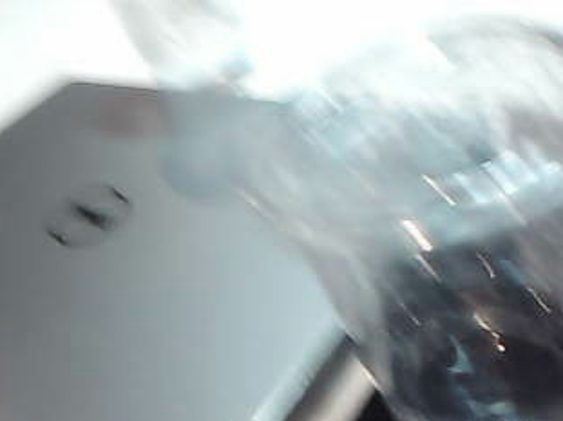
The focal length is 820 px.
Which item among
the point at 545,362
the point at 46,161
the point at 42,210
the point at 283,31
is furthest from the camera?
the point at 283,31

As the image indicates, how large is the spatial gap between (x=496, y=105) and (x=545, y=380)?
7.1 centimetres

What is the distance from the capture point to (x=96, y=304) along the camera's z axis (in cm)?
34.4

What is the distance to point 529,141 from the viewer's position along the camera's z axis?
0.612 ft

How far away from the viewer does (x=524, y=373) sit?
0.211 meters

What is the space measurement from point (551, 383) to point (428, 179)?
0.069 meters

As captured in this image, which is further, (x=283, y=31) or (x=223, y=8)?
(x=283, y=31)

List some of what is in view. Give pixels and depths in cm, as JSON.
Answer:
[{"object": "blurred coffee cup", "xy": [478, 270], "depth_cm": 18.5}]

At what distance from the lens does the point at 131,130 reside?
1.515 ft

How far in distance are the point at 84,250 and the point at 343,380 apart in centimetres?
14.8

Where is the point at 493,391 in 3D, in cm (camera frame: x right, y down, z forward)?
(5.2, 4.5, 21.3)

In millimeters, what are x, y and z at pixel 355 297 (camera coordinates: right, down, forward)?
(18, 21, 201)

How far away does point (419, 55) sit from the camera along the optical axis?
0.221m

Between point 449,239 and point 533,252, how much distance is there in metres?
0.023

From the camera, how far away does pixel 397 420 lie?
0.813 feet

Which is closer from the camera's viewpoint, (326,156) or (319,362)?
(326,156)

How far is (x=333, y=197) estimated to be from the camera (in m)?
0.191

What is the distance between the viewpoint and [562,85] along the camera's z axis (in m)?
0.195
